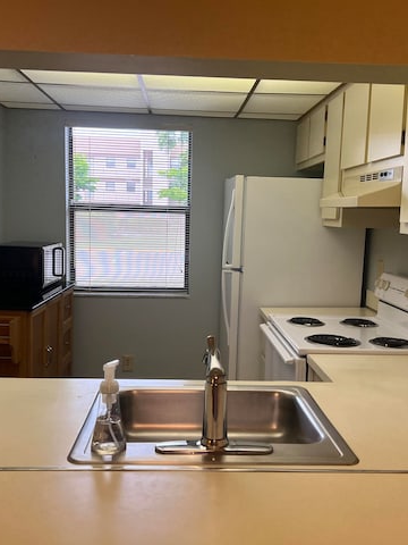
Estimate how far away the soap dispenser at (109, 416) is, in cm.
113.5
